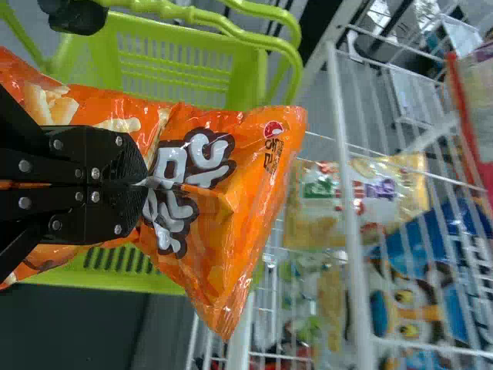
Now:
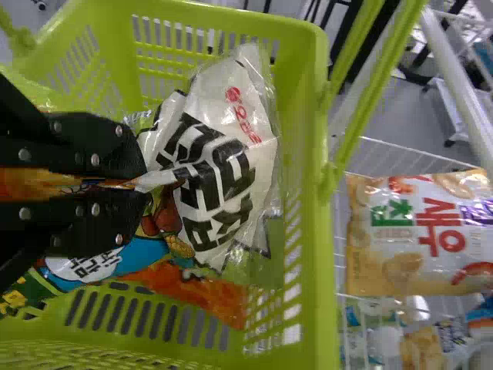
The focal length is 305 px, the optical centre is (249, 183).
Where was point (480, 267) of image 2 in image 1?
[371, 226]
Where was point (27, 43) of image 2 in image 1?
[52, 67]
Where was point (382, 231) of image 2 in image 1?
[310, 201]
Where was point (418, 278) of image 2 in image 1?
[331, 234]
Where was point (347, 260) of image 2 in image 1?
[285, 224]
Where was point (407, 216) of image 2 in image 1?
[328, 190]
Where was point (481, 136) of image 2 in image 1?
[339, 147]
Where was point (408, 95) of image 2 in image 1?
[364, 80]
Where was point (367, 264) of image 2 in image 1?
[297, 225]
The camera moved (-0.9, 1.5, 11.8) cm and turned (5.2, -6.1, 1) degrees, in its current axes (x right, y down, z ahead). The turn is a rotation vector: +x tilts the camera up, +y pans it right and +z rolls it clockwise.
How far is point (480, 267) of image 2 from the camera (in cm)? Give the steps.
Same point in image 1: (371, 226)
Lens distortion: small
Without the rotation = (371, 226) rotated by (-5.2, 6.1, -1) degrees = (414, 255)
Shift in x = 414 - 480 = -66 px
Pixels from centre = 414 - 249 = 165 px
Depth = (focal length * move right - pixels from centre * move ahead) / shift = (305 * (-0.9) - 165 * 11.8) / (-66) = (-274.5 - 1947) / (-66) = -2221.5 / (-66) = 33.7 cm
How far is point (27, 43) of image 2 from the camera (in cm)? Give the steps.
Same point in image 1: (52, 67)
Lens distortion: small
Without the rotation = (52, 67) rotated by (-5.2, 6.1, -1) degrees = (98, 106)
Shift in x = 98 - 27 = 71 px
Pixels from centre = 98 - 249 = -151 px
Depth = (focal length * move right - pixels from centre * move ahead) / shift = (305 * (-0.9) - (-151) * 11.8) / 71 = (-274.5 - (-1781.8)) / 71 = 1507.3 / 71 = 21.2 cm
